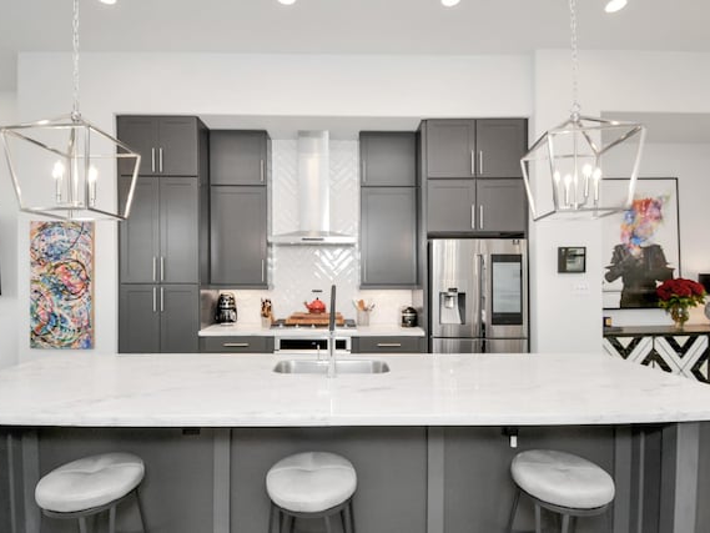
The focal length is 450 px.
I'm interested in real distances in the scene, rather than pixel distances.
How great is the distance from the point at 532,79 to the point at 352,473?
3459mm

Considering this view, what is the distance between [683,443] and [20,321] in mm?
4340

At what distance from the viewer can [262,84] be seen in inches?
147

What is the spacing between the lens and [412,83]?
379 centimetres

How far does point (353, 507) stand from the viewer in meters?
1.94

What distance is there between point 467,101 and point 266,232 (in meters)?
2.08

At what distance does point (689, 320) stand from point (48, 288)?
6.00 m

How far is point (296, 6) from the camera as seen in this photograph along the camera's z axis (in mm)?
3063

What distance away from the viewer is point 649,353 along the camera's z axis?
400cm

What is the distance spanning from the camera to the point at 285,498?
5.04 feet

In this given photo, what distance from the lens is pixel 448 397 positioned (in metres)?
1.75

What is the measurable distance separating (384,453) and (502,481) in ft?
1.71

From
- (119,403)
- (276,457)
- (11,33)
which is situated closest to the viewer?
(119,403)

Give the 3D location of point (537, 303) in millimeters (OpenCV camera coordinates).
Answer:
(1469, 303, 3713)

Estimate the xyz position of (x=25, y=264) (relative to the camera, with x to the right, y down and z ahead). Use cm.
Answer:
(-267, -2, 359)

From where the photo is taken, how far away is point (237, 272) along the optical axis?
412cm

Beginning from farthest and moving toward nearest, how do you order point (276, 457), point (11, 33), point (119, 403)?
point (11, 33)
point (276, 457)
point (119, 403)

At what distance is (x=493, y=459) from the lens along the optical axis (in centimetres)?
197

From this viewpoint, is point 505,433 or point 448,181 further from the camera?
point 448,181

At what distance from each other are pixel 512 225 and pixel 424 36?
1.68 meters

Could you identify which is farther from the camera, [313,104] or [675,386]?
[313,104]

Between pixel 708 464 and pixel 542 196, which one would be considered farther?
pixel 542 196

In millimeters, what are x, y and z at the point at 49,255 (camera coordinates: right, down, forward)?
(-2472, -91, 3588)
